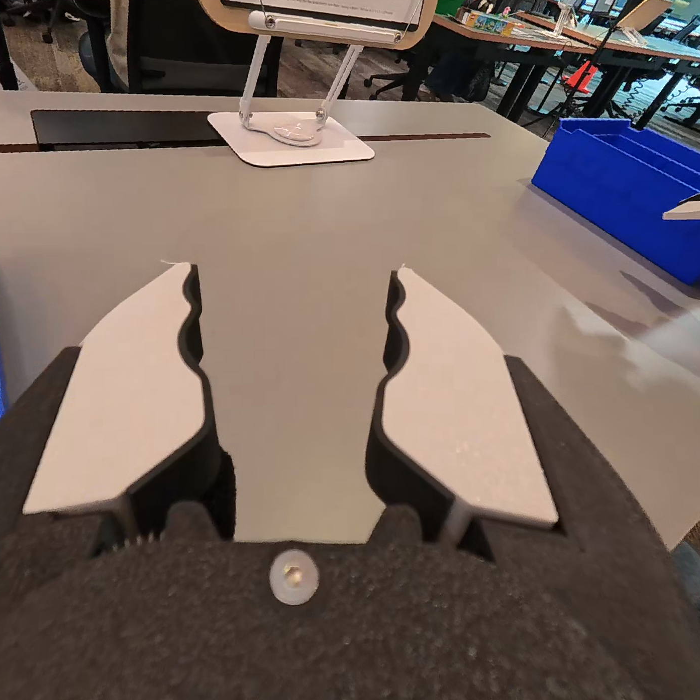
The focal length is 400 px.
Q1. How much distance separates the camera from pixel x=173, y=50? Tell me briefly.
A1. 101.1 cm from the camera.

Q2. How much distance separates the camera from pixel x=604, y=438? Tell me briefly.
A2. 36.1 cm from the camera.

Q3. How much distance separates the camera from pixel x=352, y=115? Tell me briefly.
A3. 70.4 cm from the camera.

